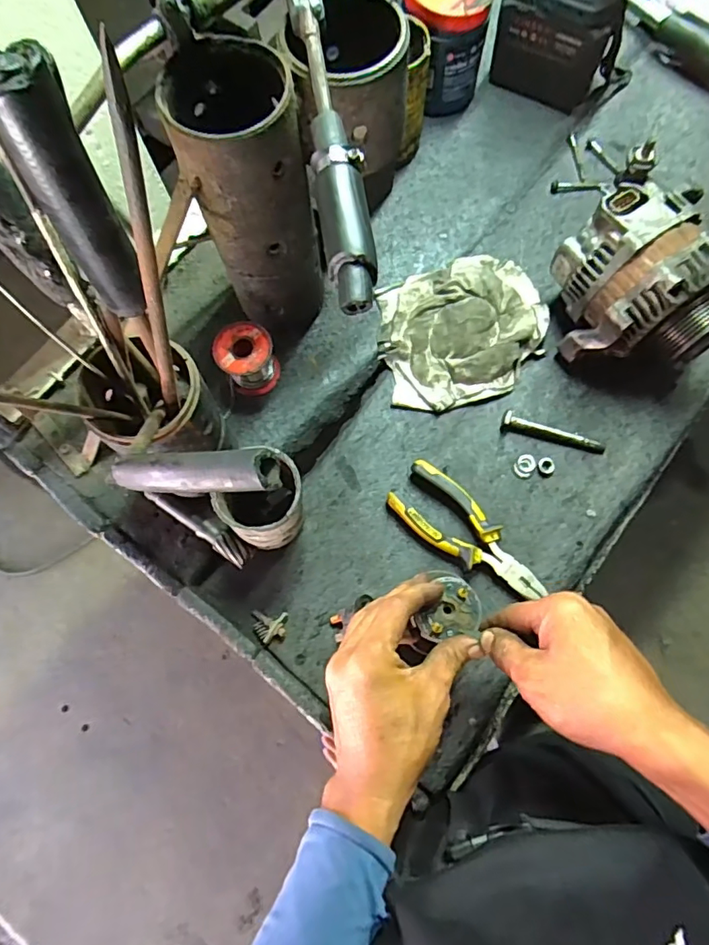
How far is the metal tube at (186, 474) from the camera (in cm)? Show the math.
Edge pixels: (112, 477), (279, 469)
True size ≈ 7.3 cm
Apparent size = √((279 - 112)² + (477 - 469)²) = 167 px
Focal length ≈ 530 px
Depth = focal length · true size / apparent size = 530 · 7.3 / 167 = 23.2 cm
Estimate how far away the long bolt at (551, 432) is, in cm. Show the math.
Edge pixels: (501, 421), (605, 447)
True size ≈ 10.5 cm
Apparent size = √((605 - 501)² + (447 - 421)²) = 107 px
Depth = focal length · true size / apparent size = 530 · 10.5 / 107 = 52.0 cm
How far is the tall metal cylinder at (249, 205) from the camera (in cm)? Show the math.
Edge pixels: (228, 36), (274, 337)
True size ≈ 25.5 cm
Apparent size = √((274 - 228)² + (337 - 36)²) = 304 px
Depth = focal length · true size / apparent size = 530 · 25.5 / 304 = 44.5 cm
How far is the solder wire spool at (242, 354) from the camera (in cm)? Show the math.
Edge pixels: (247, 321), (247, 395)
True size ≈ 7.2 cm
Apparent size = 395 - 321 = 74 px
Depth = focal length · true size / apparent size = 530 · 7.2 / 74 = 51.6 cm
